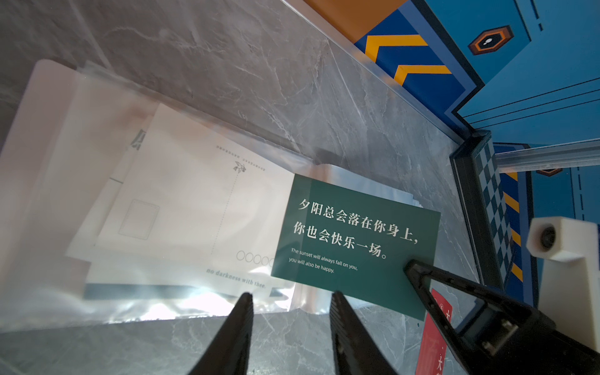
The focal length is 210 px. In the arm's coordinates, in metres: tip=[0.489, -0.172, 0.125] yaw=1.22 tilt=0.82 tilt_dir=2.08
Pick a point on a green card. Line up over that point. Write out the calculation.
Green card: pixel (351, 237)
Spot straight below the gripper: (232, 264)
Error right in the picture ≈ 0.106 m
Error up in the picture ≈ 0.015 m
Picture right, in the arm's axes = (cos(yaw), sin(yaw)) = (cos(1.22), sin(1.22)) = (0.344, 0.939)
Picture up, in the arm's axes = (-sin(yaw), cos(yaw)) = (-0.939, 0.344)
Move = error right × picture right + error up × picture up = 0.106 × (0.344, 0.939) + 0.015 × (-0.939, 0.344) = (0.022, 0.105) m
New position = tip + move = (0.489, -0.172) + (0.022, 0.105) = (0.511, -0.067) m
Length of the move = √(0.022² + 0.105²) = 0.107 m
Already lined up (within 0.02 m)? 0.107 ≥ 0.02, so no
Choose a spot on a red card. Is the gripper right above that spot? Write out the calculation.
Red card: pixel (432, 353)
Spot straight below the gripper: (232, 264)
Error right in the picture ≈ 0.357 m
Error up in the picture ≈ -0.190 m
Picture right, in the arm's axes = (cos(yaw), sin(yaw)) = (cos(1.22), sin(1.22)) = (0.344, 0.939)
Picture up, in the arm's axes = (-sin(yaw), cos(yaw)) = (-0.939, 0.344)
Move = error right × picture right + error up × picture up = 0.357 × (0.344, 0.939) + (-0.190) × (-0.939, 0.344) = (0.301, 0.270) m
New position = tip + move = (0.489, -0.172) + (0.301, 0.270) = (0.790, 0.098) m
Length of the move = √(0.301² + 0.270²) = 0.404 m
Lined up (within 0.02 m)? 0.404 ≥ 0.02, so no
